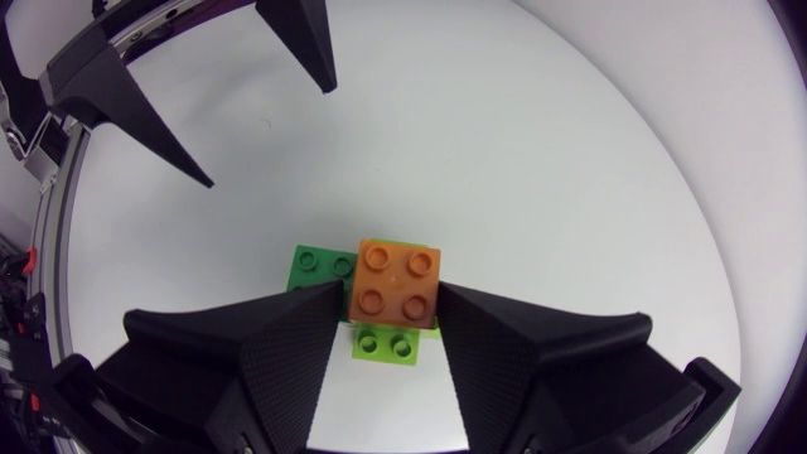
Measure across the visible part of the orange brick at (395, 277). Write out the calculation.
Real size ≈ 3.9 cm
Edge pixels: (390, 324), (400, 245)
Size in pixels = √((400 - 390)² + (324 - 245)²) = 80 px
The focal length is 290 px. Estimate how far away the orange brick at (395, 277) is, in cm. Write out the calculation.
Distance = focal length × real size / size in pixels = 290 × 3.9 / 80 = 14.1 cm
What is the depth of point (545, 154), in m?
0.265
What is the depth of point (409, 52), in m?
0.325
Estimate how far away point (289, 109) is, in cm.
26.6
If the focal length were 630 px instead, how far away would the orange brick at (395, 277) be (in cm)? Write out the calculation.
Distance = focal length × real size / size in pixels = 630 × 3.9 / 80 = 30.7 cm
